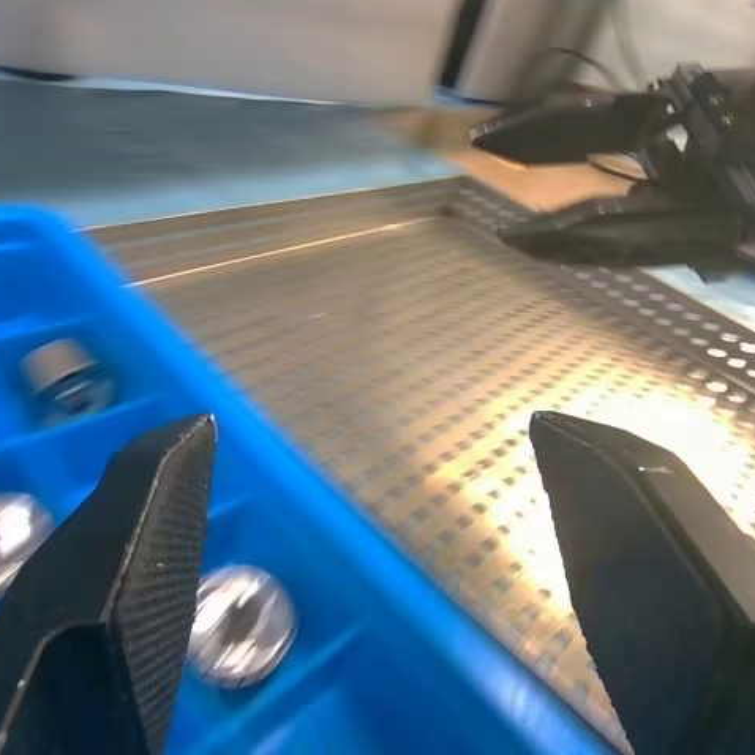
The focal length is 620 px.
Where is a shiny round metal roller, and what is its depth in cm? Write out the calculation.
Pixel: (247, 621)
Opposite edges: (233, 686), (254, 569)
Apparent size = sqrt((254 - 233)**2 + (686 - 569)**2) = 119 px
Real size ~ 3.3 cm
Distance = focal length * real size / apparent size = 620 * 3.3 / 119 = 17.2 cm
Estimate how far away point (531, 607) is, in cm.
22.9
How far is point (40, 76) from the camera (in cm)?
58.9
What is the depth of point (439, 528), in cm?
25.8
